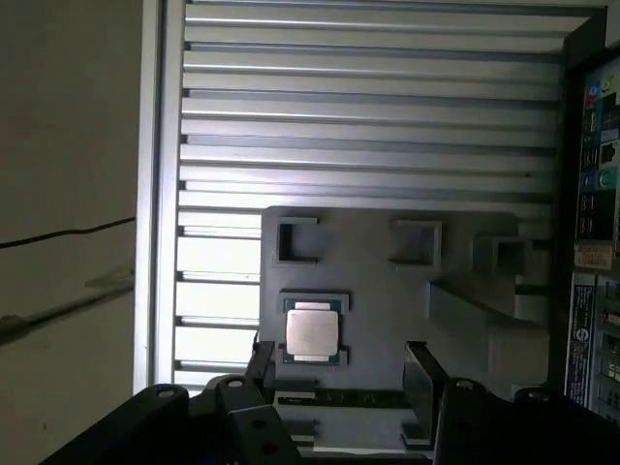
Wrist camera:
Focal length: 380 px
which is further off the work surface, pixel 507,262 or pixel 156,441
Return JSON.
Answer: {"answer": "pixel 156,441"}
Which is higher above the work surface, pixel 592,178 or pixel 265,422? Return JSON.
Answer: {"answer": "pixel 265,422"}
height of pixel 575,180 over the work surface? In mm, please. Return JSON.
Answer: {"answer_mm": 19}
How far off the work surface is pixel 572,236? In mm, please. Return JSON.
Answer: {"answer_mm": 19}
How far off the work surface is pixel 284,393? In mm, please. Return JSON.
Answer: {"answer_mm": 28}
